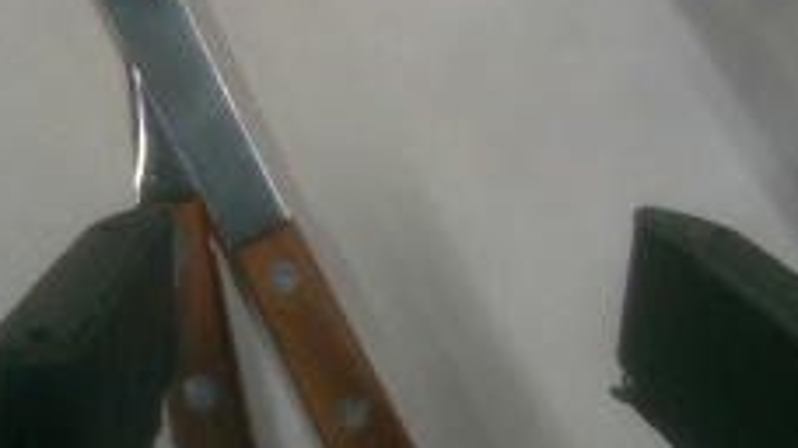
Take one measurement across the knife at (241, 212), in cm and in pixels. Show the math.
Real size ≈ 1.4 cm
Endpoints: (215, 226), (277, 194)
Apparent size = √((277 − 215)² + (226 − 194)²) = 70 px
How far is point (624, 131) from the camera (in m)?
0.156
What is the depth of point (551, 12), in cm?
15.9
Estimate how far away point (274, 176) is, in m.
0.155
